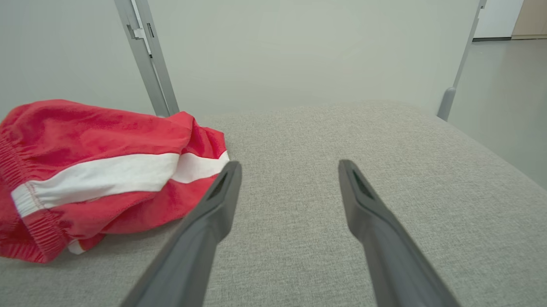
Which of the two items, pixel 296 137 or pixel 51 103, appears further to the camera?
pixel 296 137

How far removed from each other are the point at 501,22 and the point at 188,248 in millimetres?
3861

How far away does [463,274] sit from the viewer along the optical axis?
181 millimetres

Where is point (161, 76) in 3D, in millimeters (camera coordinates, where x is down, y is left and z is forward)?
(-224, 327, 708)

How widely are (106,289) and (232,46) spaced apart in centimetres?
64.6

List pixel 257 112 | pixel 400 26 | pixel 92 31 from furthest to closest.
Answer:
pixel 400 26, pixel 92 31, pixel 257 112

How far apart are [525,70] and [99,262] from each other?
285.9 cm

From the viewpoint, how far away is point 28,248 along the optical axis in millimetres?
193

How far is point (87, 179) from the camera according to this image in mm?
179

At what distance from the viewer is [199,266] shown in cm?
6.8

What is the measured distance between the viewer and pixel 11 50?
61.2 cm

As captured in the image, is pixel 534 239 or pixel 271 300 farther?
pixel 534 239

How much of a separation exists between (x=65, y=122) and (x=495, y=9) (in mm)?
3761

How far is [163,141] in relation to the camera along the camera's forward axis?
0.243 meters

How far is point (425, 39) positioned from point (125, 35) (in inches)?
34.91

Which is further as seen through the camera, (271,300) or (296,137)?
(296,137)

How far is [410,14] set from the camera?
2.277 ft

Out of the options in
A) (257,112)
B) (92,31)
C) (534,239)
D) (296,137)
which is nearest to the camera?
(534,239)

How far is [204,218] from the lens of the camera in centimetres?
7.9

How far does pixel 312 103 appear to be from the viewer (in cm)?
81.3

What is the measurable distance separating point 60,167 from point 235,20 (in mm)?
597

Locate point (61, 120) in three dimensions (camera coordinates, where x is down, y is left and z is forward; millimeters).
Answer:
(-29, 187, 211)

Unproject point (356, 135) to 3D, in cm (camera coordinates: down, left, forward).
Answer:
(-2.6, -12.1, 35.0)
